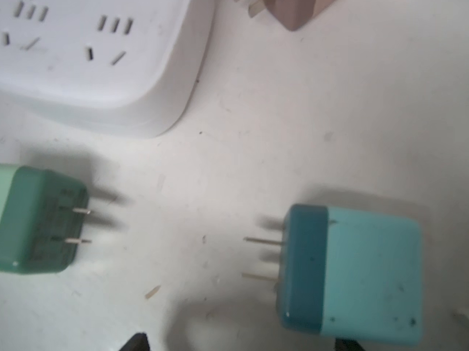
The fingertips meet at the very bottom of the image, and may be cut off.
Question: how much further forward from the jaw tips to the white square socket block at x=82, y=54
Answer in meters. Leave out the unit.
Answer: 0.057

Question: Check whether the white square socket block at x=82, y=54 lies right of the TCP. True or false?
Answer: False.

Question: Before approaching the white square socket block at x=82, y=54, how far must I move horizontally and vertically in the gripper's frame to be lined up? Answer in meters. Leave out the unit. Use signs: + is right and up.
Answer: (-0.065, 0.094)

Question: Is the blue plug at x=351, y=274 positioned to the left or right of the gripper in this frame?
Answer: right

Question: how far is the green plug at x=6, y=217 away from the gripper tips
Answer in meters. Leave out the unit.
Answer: 0.101

